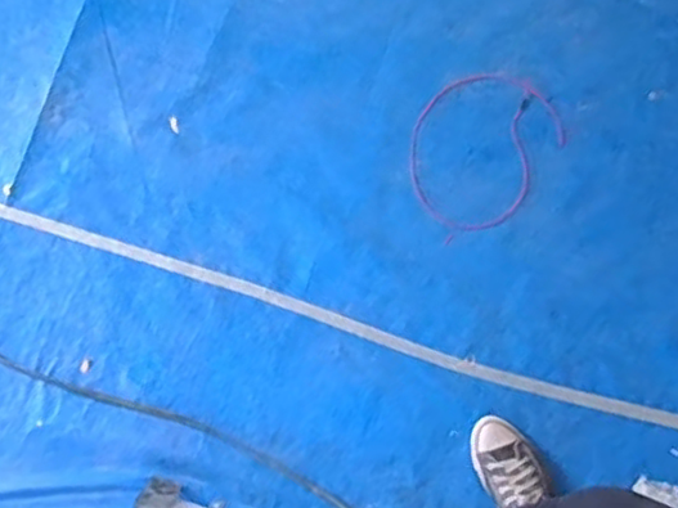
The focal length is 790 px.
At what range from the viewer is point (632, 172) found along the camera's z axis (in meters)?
1.548

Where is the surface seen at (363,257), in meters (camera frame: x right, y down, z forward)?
(0.046, 0.007, 1.505)

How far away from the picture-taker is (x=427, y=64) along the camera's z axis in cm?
158.8

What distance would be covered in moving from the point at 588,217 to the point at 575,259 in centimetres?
8.6

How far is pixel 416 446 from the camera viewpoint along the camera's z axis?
1422mm

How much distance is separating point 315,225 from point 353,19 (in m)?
0.444

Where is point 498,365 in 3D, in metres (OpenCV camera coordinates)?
(0.293, 0.206, 1.458)

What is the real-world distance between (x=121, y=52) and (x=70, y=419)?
2.420 ft

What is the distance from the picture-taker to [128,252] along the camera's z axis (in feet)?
4.904

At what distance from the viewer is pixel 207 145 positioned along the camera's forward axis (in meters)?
1.548

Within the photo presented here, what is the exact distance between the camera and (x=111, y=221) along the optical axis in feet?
4.929

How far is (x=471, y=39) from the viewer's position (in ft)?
5.230

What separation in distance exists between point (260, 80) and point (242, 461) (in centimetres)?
74.7

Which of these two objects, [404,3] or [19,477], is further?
[404,3]

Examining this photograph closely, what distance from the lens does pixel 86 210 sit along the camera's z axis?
1502 mm

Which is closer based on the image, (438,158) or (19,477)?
(19,477)

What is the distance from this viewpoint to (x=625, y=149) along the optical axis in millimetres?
1557

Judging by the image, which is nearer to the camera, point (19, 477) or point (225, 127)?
point (19, 477)

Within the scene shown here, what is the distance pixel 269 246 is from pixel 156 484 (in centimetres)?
48.2

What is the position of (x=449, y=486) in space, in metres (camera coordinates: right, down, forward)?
(0.197, 0.416, 1.407)

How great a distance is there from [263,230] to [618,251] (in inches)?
26.62
